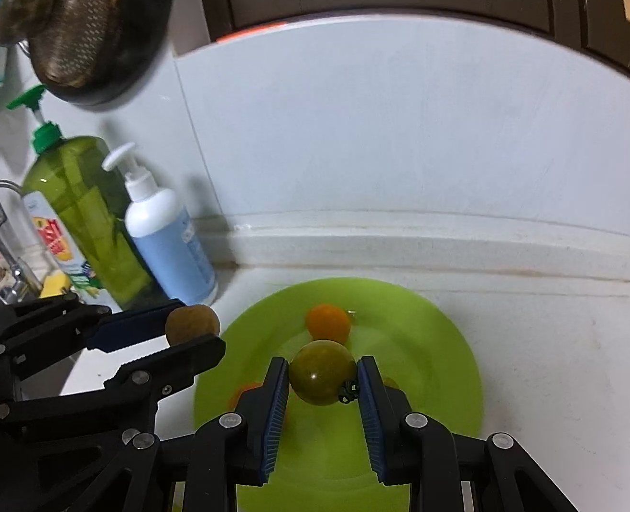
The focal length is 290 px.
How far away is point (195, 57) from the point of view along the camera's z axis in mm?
207

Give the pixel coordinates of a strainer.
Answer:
(74,24)

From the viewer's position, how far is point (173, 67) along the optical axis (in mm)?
213

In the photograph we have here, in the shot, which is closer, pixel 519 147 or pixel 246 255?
pixel 519 147

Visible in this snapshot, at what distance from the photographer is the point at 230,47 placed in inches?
7.83

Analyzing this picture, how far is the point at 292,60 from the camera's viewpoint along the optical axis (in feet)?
0.666

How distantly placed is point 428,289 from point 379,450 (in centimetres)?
23.3

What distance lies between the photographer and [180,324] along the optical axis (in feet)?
0.428

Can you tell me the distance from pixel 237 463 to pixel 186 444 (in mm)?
18

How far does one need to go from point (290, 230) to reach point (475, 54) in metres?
0.249

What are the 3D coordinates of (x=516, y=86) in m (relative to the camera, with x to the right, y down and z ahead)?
(0.163, -0.146, 0.171)

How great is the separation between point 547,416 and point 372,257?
9.06 inches

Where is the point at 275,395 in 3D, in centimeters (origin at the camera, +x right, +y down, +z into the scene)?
(-1.3, 4.6, 8.9)

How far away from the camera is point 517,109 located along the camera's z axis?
0.184m

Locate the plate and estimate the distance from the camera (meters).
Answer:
(442, 339), 0.213 meters

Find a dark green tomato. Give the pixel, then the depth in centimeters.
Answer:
(321, 371), 10.8 centimeters

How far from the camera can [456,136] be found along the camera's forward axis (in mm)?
218

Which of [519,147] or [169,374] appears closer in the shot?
[169,374]

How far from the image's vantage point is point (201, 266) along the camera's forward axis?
280 millimetres

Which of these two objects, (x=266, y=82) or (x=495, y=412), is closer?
(x=495, y=412)
